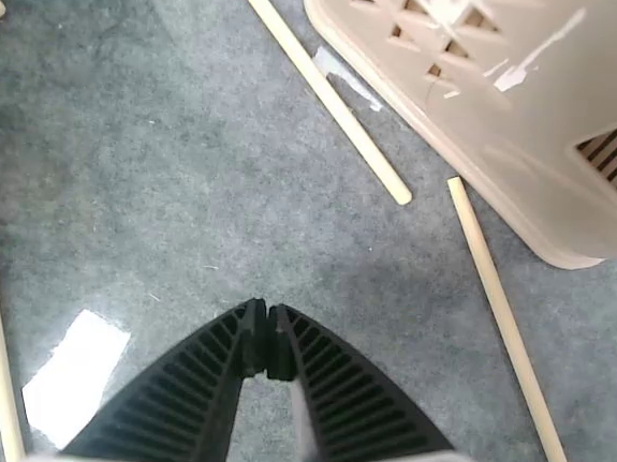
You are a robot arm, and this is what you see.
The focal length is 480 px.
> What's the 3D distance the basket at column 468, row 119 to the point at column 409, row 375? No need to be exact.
3 inches
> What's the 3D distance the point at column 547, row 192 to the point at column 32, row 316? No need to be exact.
7 inches
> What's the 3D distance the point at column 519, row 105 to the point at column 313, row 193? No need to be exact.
3 inches
